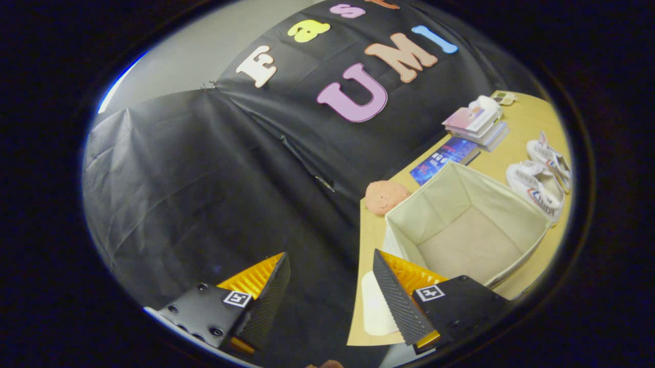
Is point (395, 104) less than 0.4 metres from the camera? No
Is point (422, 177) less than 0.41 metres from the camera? No
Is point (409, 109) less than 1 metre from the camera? Yes
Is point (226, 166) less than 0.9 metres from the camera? Yes
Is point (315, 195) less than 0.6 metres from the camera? No
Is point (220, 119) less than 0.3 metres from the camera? No
